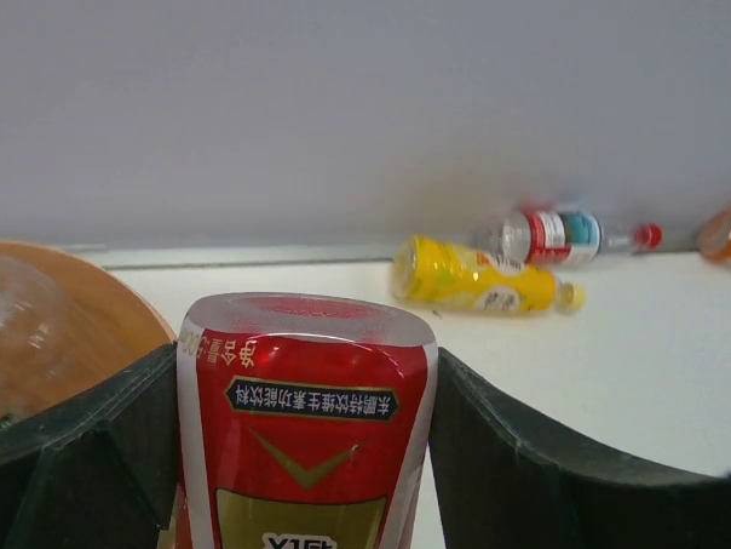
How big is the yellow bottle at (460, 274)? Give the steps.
Real span ≈ 22.1 cm
Opposite edges: (393, 264), (584, 295)
Span in pixels = √((584 - 393)² + (295 - 264)²) = 193 px
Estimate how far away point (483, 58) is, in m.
0.434
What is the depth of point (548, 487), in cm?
6.2
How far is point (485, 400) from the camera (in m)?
0.099
